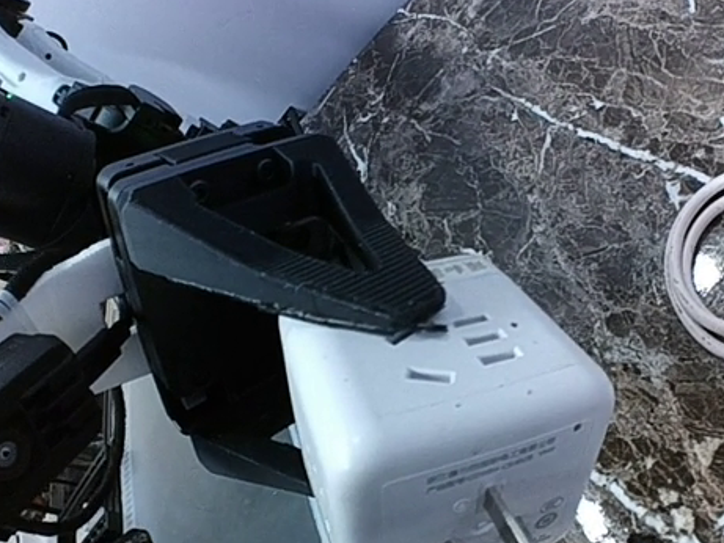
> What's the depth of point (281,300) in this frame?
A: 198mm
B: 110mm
B: 110mm
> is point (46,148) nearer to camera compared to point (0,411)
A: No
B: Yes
A: No
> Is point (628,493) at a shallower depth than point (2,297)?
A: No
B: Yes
A: No
